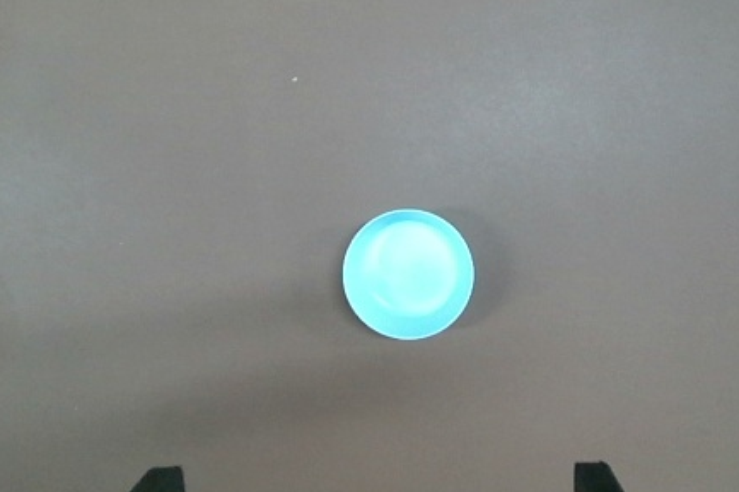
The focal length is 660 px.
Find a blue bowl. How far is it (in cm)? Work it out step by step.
Location: (407, 262)
Edges: (343, 274), (473, 274)
Apparent size = 473 - 343 = 130 px
Actual size ~ 12.3 cm
Distance from the camera = focal length * actual size / apparent size = 660 * 12.3 / 130 = 62.4 cm
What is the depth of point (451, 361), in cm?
65.5
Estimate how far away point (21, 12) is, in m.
0.64
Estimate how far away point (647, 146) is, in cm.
63.3
